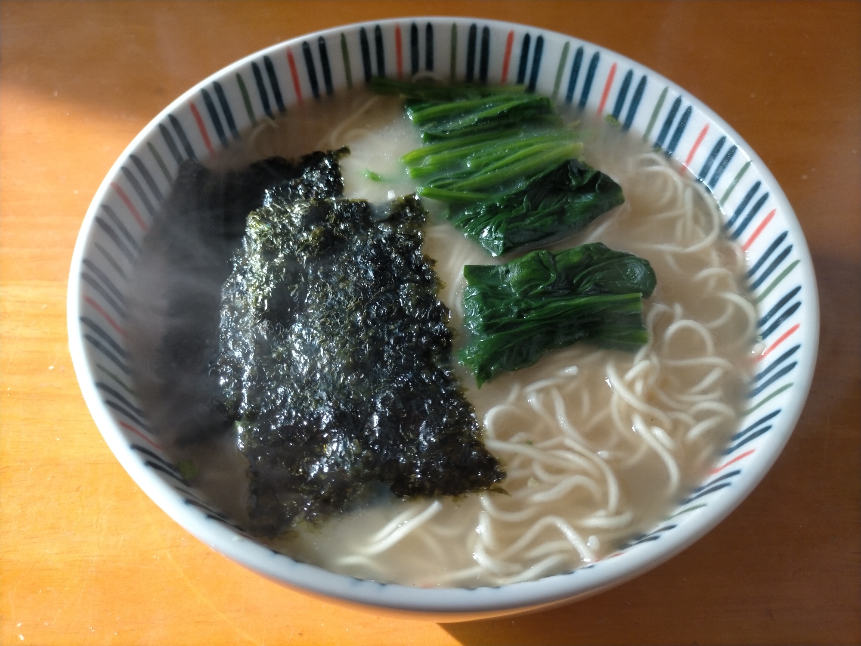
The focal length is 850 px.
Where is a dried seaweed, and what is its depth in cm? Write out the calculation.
Pixel: (342, 362)
Edge pixels: (309, 200), (368, 492)
Size in the image = sqrt((368 - 309)**2 + (492 - 200)**2) = 298 px
Physical size ~ 7.7 cm
Depth = focal length * physical size / size in the image = 850 * 7.7 / 298 = 22.0 cm
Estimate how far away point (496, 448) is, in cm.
21.9
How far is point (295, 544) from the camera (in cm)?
20.4
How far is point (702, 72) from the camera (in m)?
0.32
